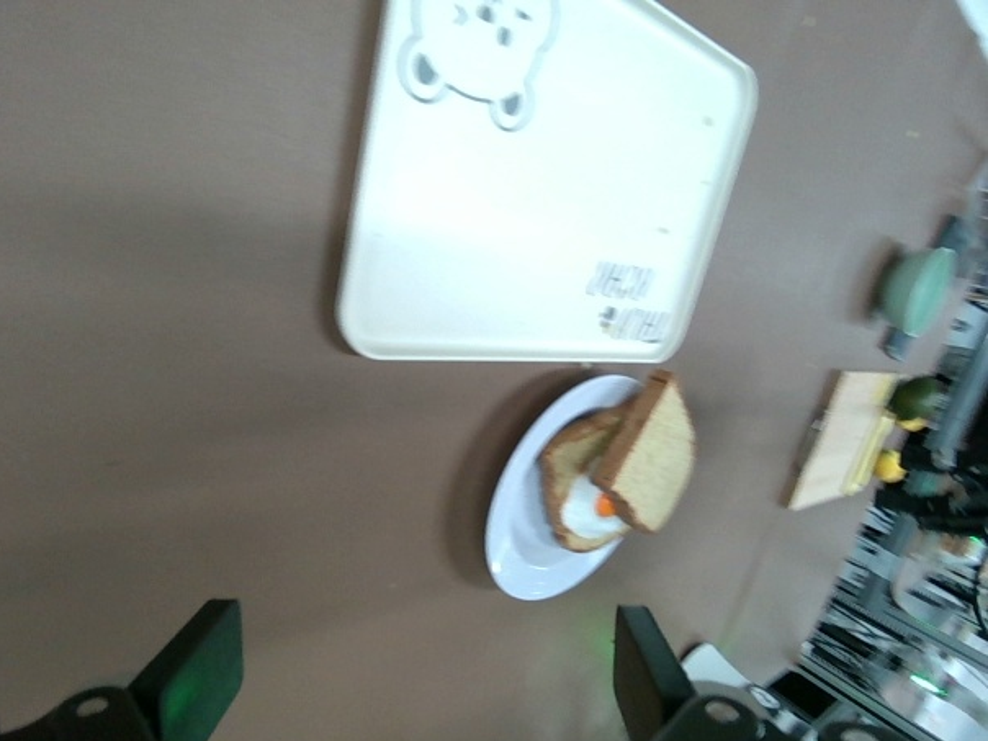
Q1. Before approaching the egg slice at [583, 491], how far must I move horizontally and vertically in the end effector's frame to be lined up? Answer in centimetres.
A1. right 10.9, down 5.2

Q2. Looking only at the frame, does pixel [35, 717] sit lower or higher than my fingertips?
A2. lower

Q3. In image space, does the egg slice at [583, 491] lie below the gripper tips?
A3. no

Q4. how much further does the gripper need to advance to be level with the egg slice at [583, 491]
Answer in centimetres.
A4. 38.9

